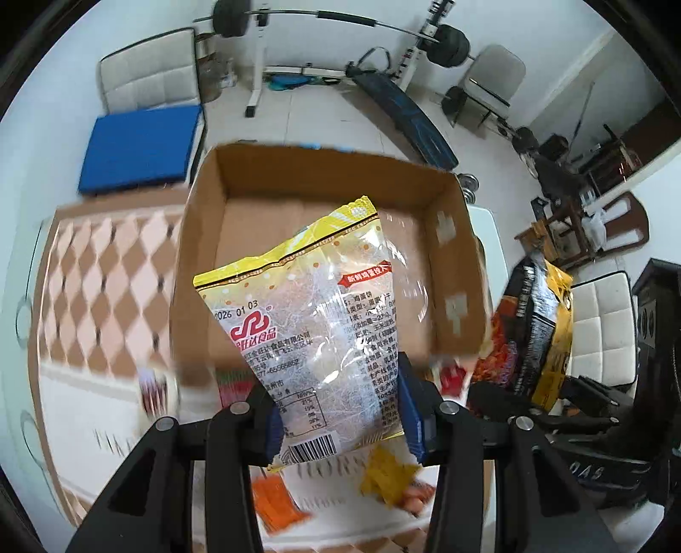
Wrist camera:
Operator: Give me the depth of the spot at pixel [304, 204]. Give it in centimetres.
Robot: roughly 32.1 centimetres
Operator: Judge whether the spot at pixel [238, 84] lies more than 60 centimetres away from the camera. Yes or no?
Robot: yes
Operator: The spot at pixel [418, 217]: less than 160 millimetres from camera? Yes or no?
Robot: no
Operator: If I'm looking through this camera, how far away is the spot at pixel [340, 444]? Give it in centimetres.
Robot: roughly 10.3 centimetres
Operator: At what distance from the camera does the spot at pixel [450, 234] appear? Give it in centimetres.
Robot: roughly 28.8 centimetres
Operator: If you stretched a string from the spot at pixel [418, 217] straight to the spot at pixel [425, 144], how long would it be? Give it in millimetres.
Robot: roughly 1115 millimetres
